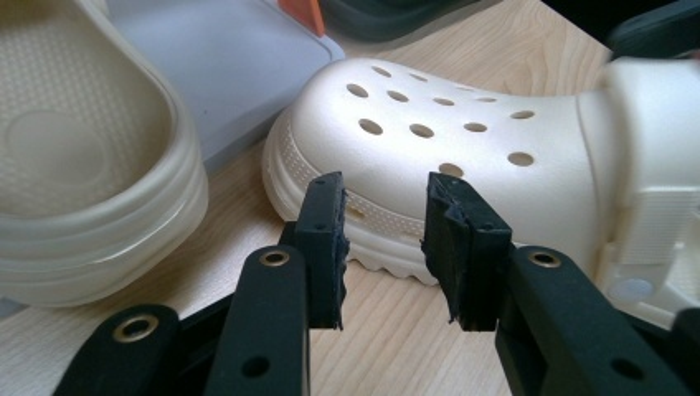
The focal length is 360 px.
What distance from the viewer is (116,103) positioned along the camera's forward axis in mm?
132

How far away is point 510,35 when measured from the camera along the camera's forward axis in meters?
0.36

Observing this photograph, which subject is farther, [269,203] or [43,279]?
[269,203]

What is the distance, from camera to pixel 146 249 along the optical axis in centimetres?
11.5

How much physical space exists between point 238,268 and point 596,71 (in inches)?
15.95

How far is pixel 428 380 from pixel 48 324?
156mm

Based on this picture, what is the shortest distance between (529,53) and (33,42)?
37.4 cm

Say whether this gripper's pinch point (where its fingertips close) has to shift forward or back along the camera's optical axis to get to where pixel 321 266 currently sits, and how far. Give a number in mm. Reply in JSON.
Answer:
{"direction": "back", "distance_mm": 36}

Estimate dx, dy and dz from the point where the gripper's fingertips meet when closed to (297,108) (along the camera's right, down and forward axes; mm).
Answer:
(-31, -39, 36)

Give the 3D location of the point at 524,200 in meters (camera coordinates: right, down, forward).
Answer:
(0.063, 0.001, 0.129)

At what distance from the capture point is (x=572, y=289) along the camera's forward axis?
0.06m

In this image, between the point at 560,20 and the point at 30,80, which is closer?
the point at 30,80

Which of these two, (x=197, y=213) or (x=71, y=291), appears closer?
(x=71, y=291)

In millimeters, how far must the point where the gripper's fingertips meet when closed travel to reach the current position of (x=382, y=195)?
27

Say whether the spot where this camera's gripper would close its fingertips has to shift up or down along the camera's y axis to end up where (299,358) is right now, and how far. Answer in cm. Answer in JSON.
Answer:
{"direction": "down", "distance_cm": 2.0}

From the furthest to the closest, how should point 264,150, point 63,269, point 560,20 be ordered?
1. point 560,20
2. point 264,150
3. point 63,269

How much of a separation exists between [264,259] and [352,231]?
0.09 m

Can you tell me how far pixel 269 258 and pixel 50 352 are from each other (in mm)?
117

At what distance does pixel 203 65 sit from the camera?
208mm

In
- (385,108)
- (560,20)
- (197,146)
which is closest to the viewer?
(197,146)

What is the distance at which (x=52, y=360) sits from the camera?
0.13 meters

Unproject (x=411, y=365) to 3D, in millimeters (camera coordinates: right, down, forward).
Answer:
(28, 77, 164)

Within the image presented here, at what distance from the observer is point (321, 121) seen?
141mm

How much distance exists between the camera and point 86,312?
0.454 feet

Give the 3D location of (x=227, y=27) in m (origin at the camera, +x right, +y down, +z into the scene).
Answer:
(-0.079, -0.110, 0.229)

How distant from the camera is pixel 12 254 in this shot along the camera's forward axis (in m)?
0.09

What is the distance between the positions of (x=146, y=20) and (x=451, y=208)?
0.729ft
